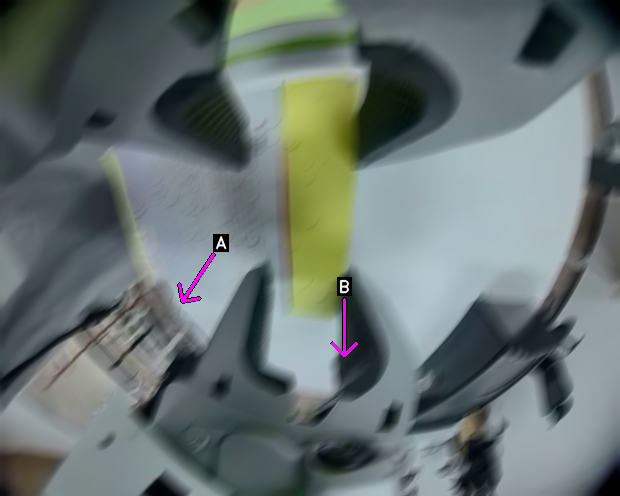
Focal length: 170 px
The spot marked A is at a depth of 22.2 cm.
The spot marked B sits 9.8 cm from the camera.
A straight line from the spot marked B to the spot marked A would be 25.9 cm long.
